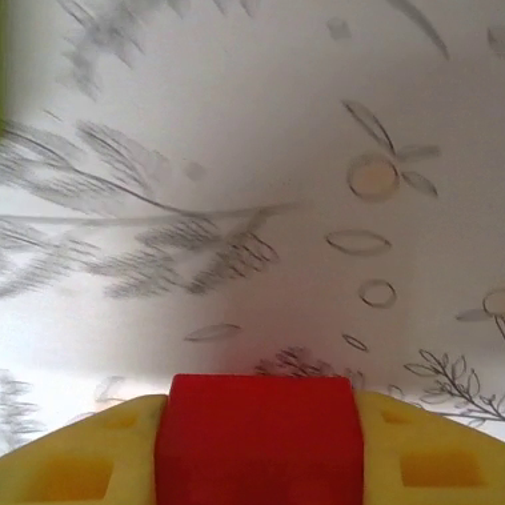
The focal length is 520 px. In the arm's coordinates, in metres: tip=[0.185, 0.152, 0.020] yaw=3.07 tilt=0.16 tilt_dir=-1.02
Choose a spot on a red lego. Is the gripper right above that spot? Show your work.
Red lego: at (259, 444)
Going straight down, the gripper lands at: (255, 421)
Gap right in the image ≈ 0.002 m
Gap up in the image ≈ 0.011 m (measured in the arm's xy plane; from this camera angle, the point appears below the landing spot)
Image right, in the arm's axes = (cos(yaw), sin(yaw)) = (cos(3.07), sin(3.07)) = (-0.997, 0.072)
Image up, in the arm's axes = (-sin(yaw), cos(yaw)) = (-0.072, -0.997)
Move = gap right × image right + gap up × image up = 0.002 × (-0.997, 0.072) + 0.011 × (-0.072, -0.997) = (-0.003, -0.011) m
Goal = tip + move = (0.185, 0.152) + (-0.003, -0.011) = (0.182, 0.141) m
Distance to move = √((-0.003)² + (-0.011)²) = 0.011 m
Lined up (within 0.02 m)? 0.011 < 0.02, so yes
